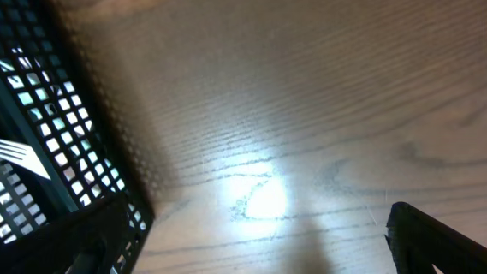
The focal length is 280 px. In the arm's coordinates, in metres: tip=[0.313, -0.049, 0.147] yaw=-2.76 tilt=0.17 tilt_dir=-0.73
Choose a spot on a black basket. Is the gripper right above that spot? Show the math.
Black basket: at (44, 114)
Going straight down, the gripper lands at: (269, 108)
Offset right in the image ≈ -0.162 m
Offset up in the image ≈ 0.007 m, ignoring height (the point only appears below the landing spot because of the viewpoint)
Image right, in the arm's axes = (cos(yaw), sin(yaw)) = (cos(-2.76), sin(-2.76)) = (-0.928, -0.372)
Image up, in the arm's axes = (-sin(yaw), cos(yaw)) = (0.372, -0.928)
Move = offset right × image right + offset up × image up = -0.162 × (-0.928, -0.372) + 0.007 × (0.372, -0.928) = (0.153, 0.054) m
Target = tip + move = (0.313, -0.049) + (0.153, 0.054) = (0.466, 0.005) m
Length of the move = √(0.153² + 0.054²) = 0.162 m
Lined up (within 0.02 m)? 0.162 ≥ 0.02, so no
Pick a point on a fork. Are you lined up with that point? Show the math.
Fork: at (14, 152)
Going straight down, the gripper lands at: (269, 108)
Offset right in the image ≈ -0.243 m
Offset up in the image ≈ -0.046 m
Image right, in the arm's axes = (cos(yaw), sin(yaw)) = (cos(-2.76), sin(-2.76)) = (-0.928, -0.372)
Image up, in the arm's axes = (-sin(yaw), cos(yaw)) = (0.372, -0.928)
Move = offset right × image right + offset up × image up = -0.243 × (-0.928, -0.372) + (-0.046) × (0.372, -0.928) = (0.208, 0.133) m
Target = tip + move = (0.313, -0.049) + (0.208, 0.133) = (0.521, 0.084) m
Length of the move = √(0.208² + 0.133²) = 0.247 m
Lined up (within 0.02 m)? 0.247 ≥ 0.02, so no
